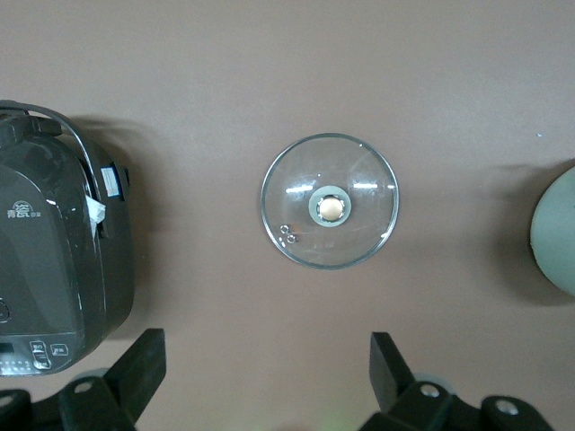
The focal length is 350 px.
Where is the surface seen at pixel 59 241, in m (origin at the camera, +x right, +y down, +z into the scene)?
(-0.293, 0.029, 0.439)

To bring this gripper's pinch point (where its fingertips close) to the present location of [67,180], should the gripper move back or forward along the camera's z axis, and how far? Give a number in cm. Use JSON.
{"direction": "forward", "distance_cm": 29.5}

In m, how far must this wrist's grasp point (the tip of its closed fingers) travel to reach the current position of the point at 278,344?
0.530

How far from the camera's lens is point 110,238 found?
1.695 ft

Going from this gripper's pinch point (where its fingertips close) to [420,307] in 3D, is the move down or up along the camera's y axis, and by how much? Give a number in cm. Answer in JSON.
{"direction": "down", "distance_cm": 10.1}

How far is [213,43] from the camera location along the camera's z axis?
577 mm

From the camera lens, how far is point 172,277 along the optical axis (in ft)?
2.127

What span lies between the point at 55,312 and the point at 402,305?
1.818 feet

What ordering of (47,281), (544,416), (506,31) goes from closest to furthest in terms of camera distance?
1. (47,281)
2. (506,31)
3. (544,416)

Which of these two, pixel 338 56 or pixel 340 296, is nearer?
pixel 338 56

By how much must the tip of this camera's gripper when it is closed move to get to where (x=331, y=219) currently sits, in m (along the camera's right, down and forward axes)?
(0.077, -0.062, 0.392)

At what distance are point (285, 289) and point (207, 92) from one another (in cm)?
37.3

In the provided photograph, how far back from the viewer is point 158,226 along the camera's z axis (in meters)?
0.633

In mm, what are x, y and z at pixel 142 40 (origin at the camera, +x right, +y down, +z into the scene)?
(-248, -300, 579)

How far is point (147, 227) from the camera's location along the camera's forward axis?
633 millimetres

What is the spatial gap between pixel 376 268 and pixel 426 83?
329mm

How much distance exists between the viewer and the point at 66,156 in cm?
47.2

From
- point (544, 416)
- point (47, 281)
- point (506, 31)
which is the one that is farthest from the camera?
point (544, 416)

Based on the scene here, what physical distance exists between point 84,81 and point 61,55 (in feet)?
0.182

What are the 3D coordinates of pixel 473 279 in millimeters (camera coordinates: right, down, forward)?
(333, 110, 631)

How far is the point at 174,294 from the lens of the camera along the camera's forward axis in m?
0.654

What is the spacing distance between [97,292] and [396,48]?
597 mm

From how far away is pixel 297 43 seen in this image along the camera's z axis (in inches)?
22.58

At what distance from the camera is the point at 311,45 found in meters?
0.573

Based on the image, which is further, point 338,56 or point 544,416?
point 544,416

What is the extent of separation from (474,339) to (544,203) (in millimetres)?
276

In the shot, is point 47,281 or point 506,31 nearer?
point 47,281
